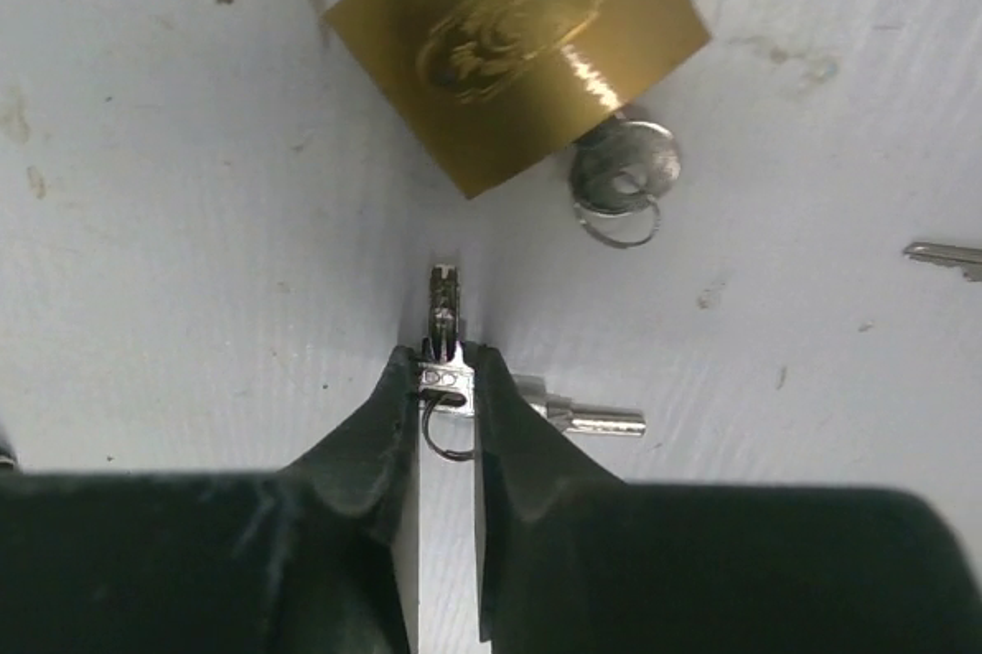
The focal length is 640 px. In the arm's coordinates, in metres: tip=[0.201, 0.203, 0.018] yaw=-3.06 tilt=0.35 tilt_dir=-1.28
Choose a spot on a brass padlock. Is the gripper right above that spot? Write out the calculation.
Brass padlock: at (533, 10)
Where the gripper would land: (451, 362)
Offset right in the image ≈ 0.014 m
Offset up in the image ≈ 0.078 m
Image right, in the arm's axes = (cos(yaw), sin(yaw)) = (cos(-3.06), sin(-3.06)) = (-0.997, -0.082)
Image up, in the arm's axes = (-sin(yaw), cos(yaw)) = (0.082, -0.997)
Move = offset right × image right + offset up × image up = 0.014 × (-0.997, -0.082) + 0.078 × (0.082, -0.997) = (-0.008, -0.079) m
Target = tip + move = (0.201, 0.203) + (-0.008, -0.079) = (0.193, 0.124) m
Distance to move = √((-0.008)² + (-0.079)²) = 0.079 m
Lined up (within 0.02 m)? 0.079 ≥ 0.02, so no
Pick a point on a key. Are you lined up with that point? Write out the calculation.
Key: at (943, 256)
Where the gripper would land: (451, 362)
Offset right in the image ≈ 0.101 m
Offset up in the image ≈ 0.031 m
Image right, in the arm's axes = (cos(yaw), sin(yaw)) = (cos(-3.06), sin(-3.06)) = (-0.997, -0.082)
Image up, in the arm's axes = (-sin(yaw), cos(yaw)) = (0.082, -0.997)
Move = offset right × image right + offset up × image up = 0.101 × (-0.997, -0.082) + 0.031 × (0.082, -0.997) = (-0.098, -0.039) m
Target = tip + move = (0.201, 0.203) + (-0.098, -0.039) = (0.103, 0.164) m
Distance to move = √((-0.098)² + (-0.039)²) = 0.105 m
Lined up (within 0.02 m)? 0.105 ≥ 0.02, so no
